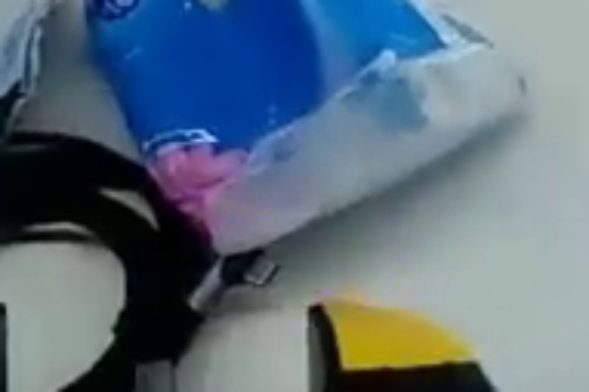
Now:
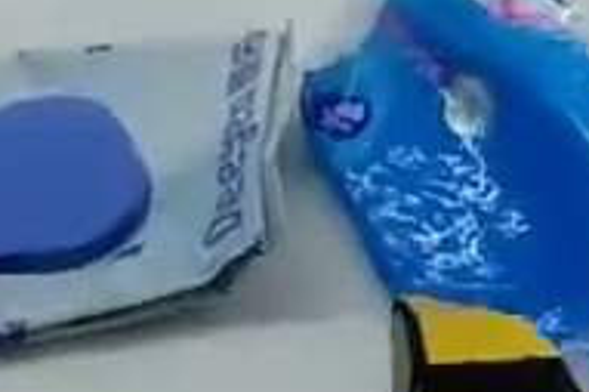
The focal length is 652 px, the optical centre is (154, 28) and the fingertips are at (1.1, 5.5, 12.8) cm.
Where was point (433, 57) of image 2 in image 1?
out of view
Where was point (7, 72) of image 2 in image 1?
out of view
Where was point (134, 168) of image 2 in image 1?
out of view
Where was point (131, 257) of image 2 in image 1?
out of view
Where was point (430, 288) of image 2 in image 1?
[169, 133]
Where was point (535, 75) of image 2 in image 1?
out of view
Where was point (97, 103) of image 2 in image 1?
out of view
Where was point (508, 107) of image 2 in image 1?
out of view
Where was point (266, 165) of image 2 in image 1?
[33, 30]
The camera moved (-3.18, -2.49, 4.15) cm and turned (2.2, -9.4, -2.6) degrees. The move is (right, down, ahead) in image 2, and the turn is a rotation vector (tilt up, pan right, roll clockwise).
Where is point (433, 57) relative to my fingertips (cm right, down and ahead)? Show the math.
Match in image 1: out of view, so can't triangulate
Estimated depth ≈ 17.7 cm
Right of the camera ≈ 8.1 cm
Down from the camera ≈ 0.8 cm
From the fingertips = (right, down, depth) − fingertips = (8.1, 0.8, 17.7) − (1.1, 5.5, 12.8) = (7.0, -4.7, 4.9) cm
Between the fingers? no
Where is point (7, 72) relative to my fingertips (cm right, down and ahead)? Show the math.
Match in image 1: out of view, so can't triangulate
Estimated depth ≈ 28.1 cm
Right of the camera = (x − centre x) × depth ÷ focal length = (7 − 154) × 28.1 ÷ 652 = -6.3 cm
Down from the camera = (y − centre y) × depth ÷ focal length = (72 − 28) × 28.1 ÷ 652 = 1.9 cm
From the fingertips = (right, down, depth) − fingertips = (-6.3, 1.9, 28.1) − (1.1, 5.5, 12.8) = (-7.4, -3.6, 15.3) cm
Between the fingers? no
